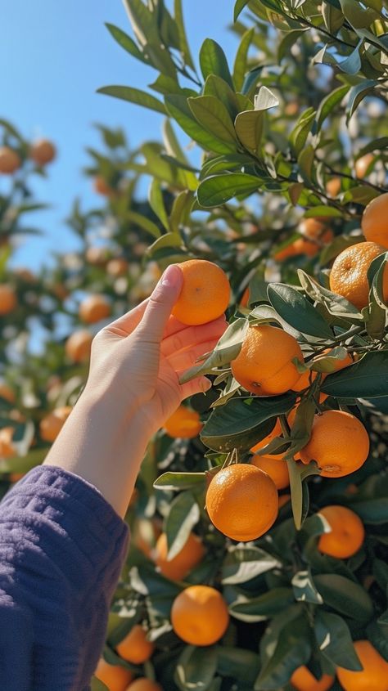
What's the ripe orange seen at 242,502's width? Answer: Probably around 0.058 m.
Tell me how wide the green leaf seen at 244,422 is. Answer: Somewhere near 0.038 m.
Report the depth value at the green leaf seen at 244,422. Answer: Its depth is about 0.753 m.
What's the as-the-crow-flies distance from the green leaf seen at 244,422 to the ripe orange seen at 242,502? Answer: ~0.060 m
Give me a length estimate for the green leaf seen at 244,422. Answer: Around 0.077 m, longest side.
